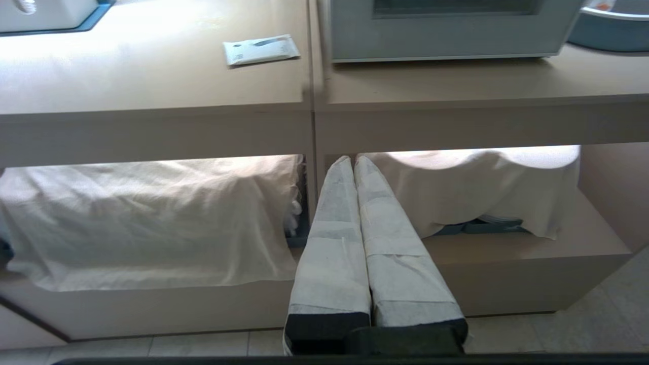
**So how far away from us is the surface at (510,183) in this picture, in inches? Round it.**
30 inches.

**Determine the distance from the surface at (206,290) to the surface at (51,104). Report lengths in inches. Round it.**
22 inches.

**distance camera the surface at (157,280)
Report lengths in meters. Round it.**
0.81 meters.

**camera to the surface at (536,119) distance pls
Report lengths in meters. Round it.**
0.51 meters.

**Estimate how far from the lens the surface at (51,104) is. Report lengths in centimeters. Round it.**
47 centimeters.

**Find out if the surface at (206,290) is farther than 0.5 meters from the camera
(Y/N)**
Y.

